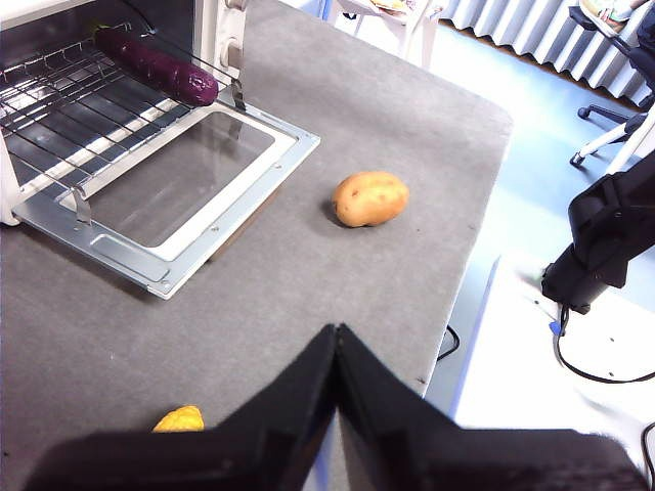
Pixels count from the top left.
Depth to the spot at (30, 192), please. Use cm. 41 cm
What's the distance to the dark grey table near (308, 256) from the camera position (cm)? 51 cm
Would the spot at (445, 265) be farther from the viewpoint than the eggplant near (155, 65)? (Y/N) Y
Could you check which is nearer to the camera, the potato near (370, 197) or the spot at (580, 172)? the potato near (370, 197)
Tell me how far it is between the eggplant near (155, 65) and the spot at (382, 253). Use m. 0.31 m
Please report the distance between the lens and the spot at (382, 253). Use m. 0.54 m
